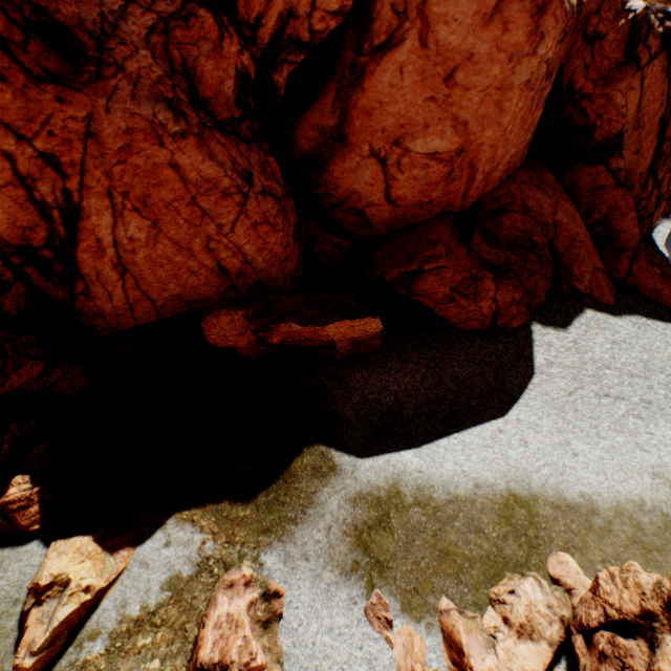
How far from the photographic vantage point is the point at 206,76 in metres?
11.6

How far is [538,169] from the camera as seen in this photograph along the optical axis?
58.4ft

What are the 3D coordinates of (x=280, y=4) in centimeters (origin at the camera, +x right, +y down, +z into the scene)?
(-182, -1092, 1108)

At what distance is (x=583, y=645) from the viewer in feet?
22.3

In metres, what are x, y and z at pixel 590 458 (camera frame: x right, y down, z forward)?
(8.04, 3.88, 10.56)

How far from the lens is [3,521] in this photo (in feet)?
26.5

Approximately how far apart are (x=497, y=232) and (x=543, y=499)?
11439mm

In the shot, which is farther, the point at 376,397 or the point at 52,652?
the point at 376,397

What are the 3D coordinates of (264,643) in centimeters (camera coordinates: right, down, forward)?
(-151, 658, 718)

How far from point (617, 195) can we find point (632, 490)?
1698 centimetres

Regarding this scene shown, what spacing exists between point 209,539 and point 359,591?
3.95 metres

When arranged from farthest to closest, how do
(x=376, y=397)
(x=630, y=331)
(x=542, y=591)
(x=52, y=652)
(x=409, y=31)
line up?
(x=630, y=331), (x=409, y=31), (x=376, y=397), (x=542, y=591), (x=52, y=652)

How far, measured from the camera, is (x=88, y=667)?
682 centimetres

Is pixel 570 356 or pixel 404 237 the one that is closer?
pixel 570 356

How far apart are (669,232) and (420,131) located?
28119mm

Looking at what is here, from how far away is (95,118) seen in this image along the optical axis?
33.0 feet

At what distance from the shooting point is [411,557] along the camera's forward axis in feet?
28.4

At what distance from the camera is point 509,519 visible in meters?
9.12

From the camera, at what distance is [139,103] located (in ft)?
34.5

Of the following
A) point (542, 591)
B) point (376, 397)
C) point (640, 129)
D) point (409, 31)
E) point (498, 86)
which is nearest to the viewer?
point (542, 591)

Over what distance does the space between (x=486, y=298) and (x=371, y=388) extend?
21.3 ft

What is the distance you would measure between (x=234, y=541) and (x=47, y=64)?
46.6 ft
